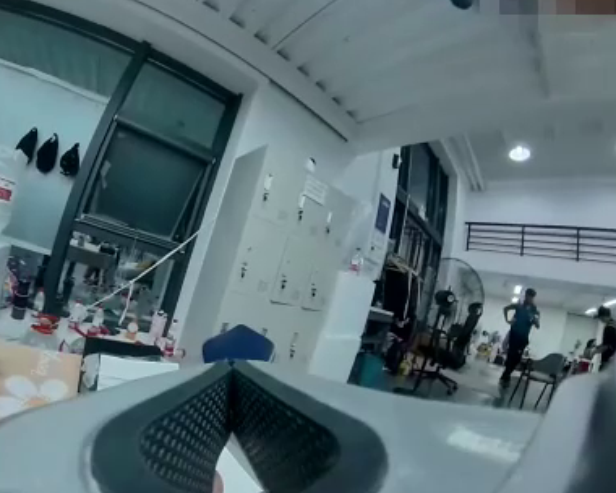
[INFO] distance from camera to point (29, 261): 101 centimetres
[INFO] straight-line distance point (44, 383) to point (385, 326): 337 centimetres
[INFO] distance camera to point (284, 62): 186 centimetres
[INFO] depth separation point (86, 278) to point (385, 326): 185 centimetres
